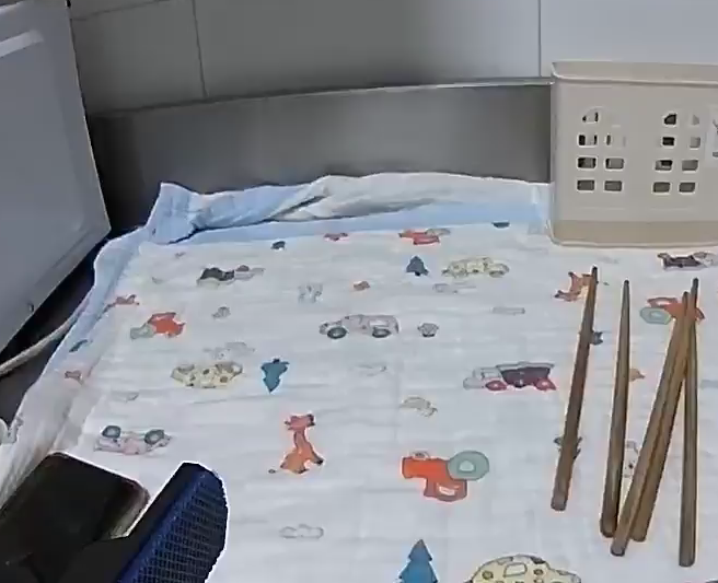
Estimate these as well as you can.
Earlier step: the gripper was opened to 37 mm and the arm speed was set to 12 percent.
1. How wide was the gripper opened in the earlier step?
The gripper was opened to 37 mm.
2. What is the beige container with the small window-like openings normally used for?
It is normally used to hold and drain utensils.
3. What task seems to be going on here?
Putting chopsticks into the holder.
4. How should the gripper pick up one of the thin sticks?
Grip one gently around its middle.
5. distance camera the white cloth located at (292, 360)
I'd estimate 442 mm.
